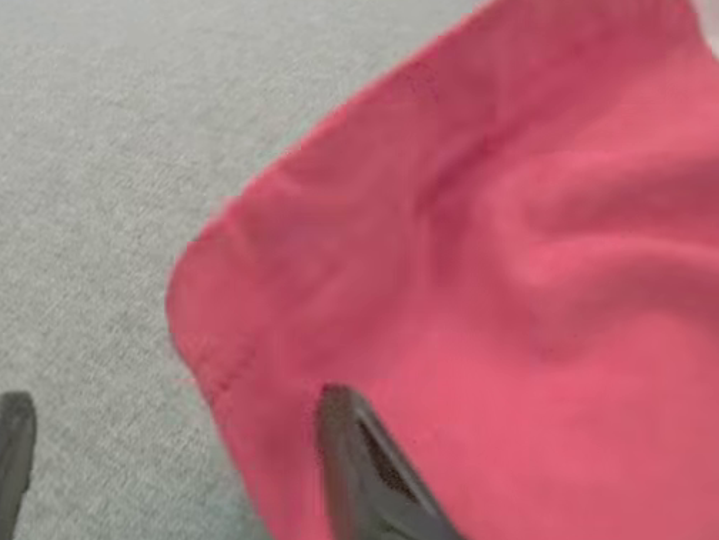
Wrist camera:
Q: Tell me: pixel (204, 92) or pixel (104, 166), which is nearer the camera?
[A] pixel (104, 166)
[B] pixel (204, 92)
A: [A] pixel (104, 166)
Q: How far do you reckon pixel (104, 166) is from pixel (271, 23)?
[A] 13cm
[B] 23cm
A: [A] 13cm
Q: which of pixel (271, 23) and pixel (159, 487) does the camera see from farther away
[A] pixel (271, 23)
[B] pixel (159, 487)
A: [A] pixel (271, 23)
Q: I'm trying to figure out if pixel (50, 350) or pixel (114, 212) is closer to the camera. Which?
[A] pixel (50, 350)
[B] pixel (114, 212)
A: [A] pixel (50, 350)
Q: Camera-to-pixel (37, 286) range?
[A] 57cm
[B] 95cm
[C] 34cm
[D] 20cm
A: [D] 20cm
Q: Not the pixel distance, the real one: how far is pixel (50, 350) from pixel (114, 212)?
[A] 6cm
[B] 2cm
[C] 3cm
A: [A] 6cm
